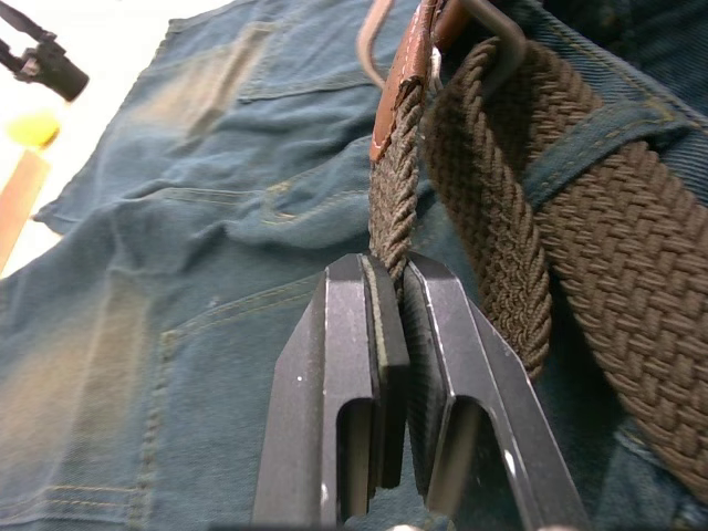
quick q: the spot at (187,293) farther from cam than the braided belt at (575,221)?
yes
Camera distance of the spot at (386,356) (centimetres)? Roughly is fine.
6 cm
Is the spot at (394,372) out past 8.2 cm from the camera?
no
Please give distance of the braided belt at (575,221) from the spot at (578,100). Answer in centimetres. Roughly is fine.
4 cm
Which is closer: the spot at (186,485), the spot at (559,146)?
the spot at (559,146)
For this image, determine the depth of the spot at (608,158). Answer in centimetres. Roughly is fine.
12 cm
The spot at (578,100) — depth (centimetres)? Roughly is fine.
13 cm
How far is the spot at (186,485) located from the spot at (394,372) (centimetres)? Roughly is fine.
17 cm
